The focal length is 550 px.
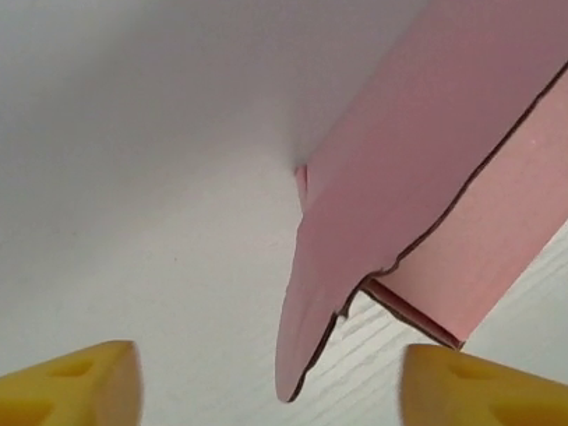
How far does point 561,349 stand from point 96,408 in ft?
0.687

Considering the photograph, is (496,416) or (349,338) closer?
(496,416)

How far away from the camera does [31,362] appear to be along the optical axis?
22.9cm

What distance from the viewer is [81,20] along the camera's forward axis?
201mm

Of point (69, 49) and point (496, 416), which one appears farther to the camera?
point (69, 49)

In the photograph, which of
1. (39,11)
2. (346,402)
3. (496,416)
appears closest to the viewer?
(496,416)

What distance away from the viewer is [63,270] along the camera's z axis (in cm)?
22.1

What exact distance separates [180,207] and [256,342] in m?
0.063

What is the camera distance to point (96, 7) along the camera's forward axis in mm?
200

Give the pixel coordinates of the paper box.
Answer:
(498,111)

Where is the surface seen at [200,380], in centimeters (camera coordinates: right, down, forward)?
(-3.5, 6.8, 23.0)

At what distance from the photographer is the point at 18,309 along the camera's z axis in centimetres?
22.4

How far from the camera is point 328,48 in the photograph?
20.4cm

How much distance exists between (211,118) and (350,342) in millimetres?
106

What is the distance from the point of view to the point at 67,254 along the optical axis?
8.66 inches

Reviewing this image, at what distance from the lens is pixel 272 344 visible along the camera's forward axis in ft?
0.745

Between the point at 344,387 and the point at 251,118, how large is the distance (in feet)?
0.381

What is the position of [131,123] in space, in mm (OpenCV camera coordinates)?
(-59, -35, 209)
